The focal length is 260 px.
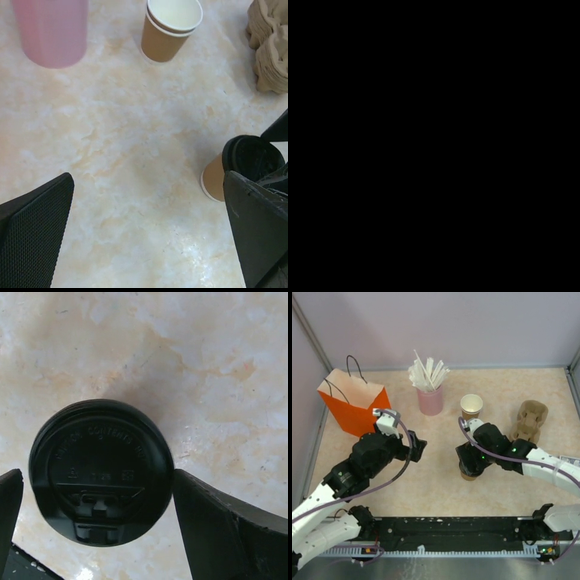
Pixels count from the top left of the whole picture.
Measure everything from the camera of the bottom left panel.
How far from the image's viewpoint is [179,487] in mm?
138

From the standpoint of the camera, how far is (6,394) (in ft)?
0.773

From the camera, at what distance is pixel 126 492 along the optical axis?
0.480 feet

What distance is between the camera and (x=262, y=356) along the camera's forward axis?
23.4cm

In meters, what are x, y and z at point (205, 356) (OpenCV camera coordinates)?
(0.051, -0.068, 0.233)

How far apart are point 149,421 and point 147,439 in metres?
0.011

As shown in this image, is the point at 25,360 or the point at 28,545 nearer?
the point at 25,360

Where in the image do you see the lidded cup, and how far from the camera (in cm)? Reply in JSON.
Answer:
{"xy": [101, 466], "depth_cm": 14.3}

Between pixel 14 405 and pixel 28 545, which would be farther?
pixel 28 545

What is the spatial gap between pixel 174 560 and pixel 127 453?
0.585 ft

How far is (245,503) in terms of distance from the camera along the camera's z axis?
0.329 feet

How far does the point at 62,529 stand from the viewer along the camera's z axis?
14.8 centimetres

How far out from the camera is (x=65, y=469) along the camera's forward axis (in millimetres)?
142

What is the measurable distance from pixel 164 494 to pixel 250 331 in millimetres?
163

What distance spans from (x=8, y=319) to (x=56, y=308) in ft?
0.155

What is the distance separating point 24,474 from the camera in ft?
0.824

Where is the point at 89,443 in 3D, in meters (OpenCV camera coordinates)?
(-0.030, 0.004, 0.140)
